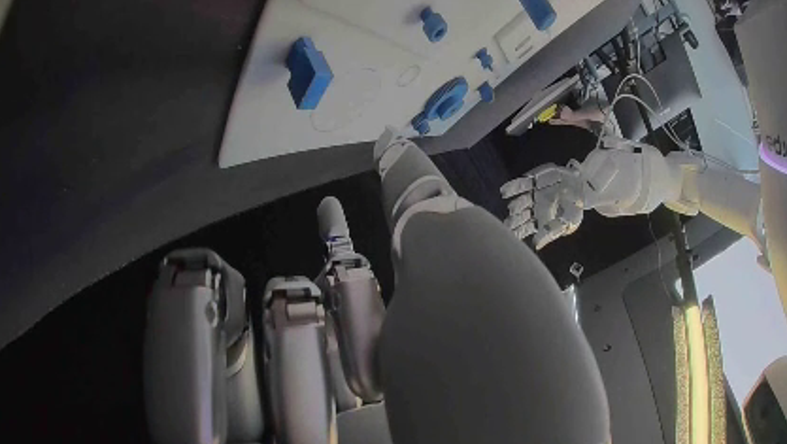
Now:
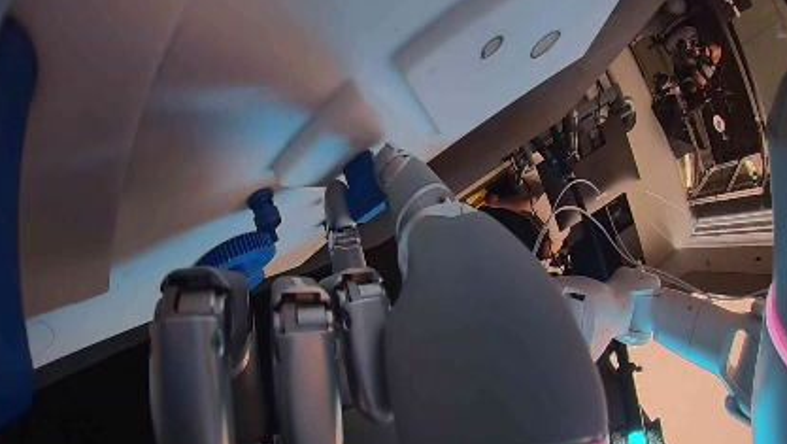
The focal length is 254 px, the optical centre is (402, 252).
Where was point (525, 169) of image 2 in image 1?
[591, 84]
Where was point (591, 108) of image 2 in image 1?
[650, 24]
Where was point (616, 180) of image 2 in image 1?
[678, 95]
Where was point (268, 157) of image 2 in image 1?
[497, 30]
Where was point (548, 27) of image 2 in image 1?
out of view
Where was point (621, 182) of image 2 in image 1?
[684, 98]
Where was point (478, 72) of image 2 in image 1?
[571, 2]
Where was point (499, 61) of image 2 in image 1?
out of view
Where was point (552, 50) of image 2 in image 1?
out of view
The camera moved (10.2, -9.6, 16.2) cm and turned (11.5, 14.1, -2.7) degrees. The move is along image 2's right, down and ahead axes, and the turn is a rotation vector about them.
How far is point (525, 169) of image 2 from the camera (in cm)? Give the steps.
Same point in image 1: (591, 84)
Lens distortion: too large to triangulate
Estimated depth ≈ 131.8 cm
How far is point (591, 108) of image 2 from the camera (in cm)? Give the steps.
Same point in image 1: (650, 24)
Lens distortion: too large to triangulate
Estimated depth ≈ 105.1 cm
